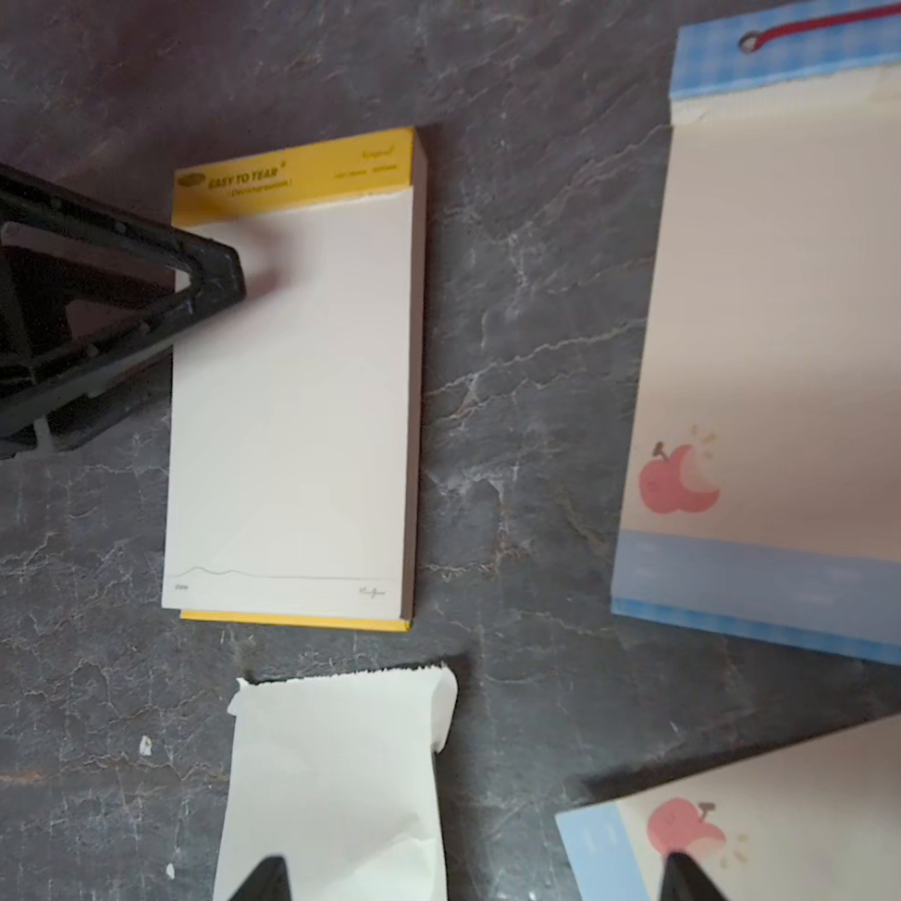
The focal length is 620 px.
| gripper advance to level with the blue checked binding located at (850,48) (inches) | 5.0 |
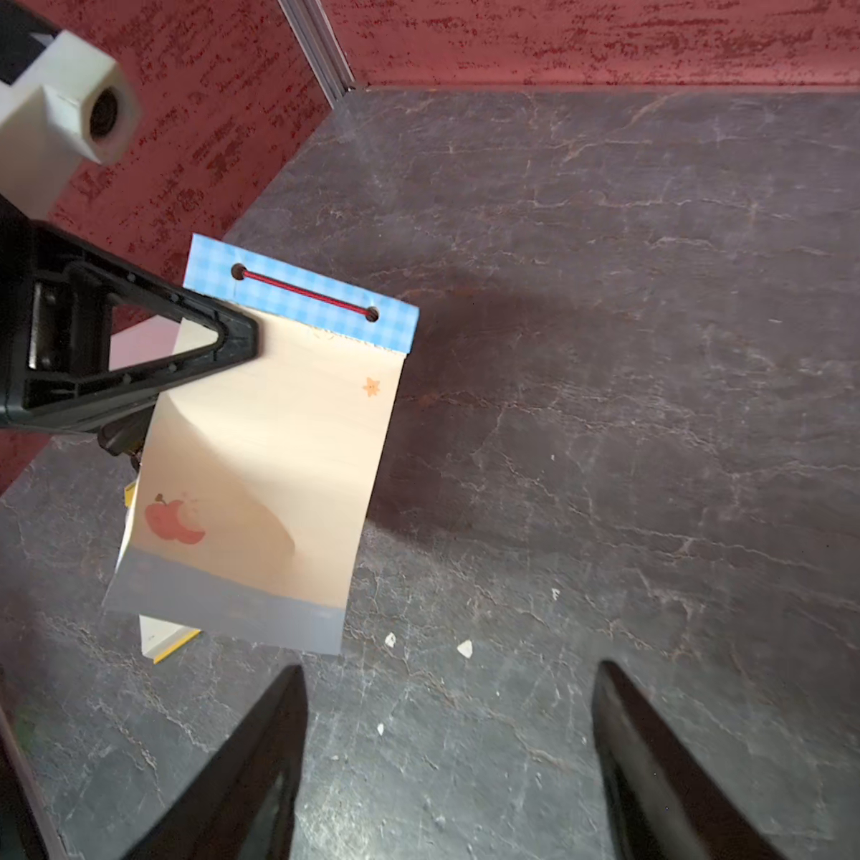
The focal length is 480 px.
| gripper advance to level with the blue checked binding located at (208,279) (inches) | 5.0 |
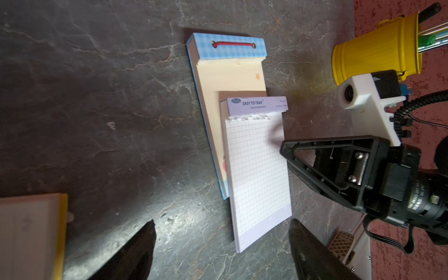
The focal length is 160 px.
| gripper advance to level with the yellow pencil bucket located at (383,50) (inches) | 9.7 |
